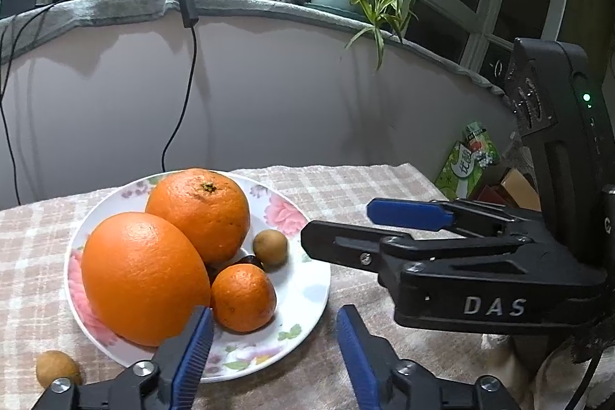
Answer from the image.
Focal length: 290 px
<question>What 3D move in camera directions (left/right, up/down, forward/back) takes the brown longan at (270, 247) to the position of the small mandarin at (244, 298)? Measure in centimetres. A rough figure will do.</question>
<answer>Left by 1 centimetre / down by 3 centimetres / back by 4 centimetres.</answer>
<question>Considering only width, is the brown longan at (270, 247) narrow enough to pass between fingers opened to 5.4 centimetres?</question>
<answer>Yes.</answer>
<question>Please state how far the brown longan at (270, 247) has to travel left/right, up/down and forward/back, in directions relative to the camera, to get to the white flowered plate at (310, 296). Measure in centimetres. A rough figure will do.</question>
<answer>Right by 3 centimetres / down by 3 centimetres / back by 2 centimetres.</answer>
